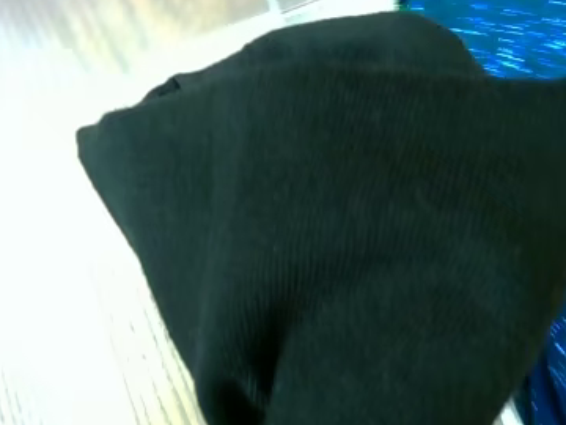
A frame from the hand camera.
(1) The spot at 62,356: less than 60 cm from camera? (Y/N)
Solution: Y
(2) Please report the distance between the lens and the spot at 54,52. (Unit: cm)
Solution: 26.1 cm
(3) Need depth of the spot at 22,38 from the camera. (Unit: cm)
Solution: 26.5 cm
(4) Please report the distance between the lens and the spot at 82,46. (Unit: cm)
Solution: 25.8 cm
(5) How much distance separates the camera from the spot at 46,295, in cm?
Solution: 26.0 cm
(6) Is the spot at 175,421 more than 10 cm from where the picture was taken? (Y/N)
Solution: Y
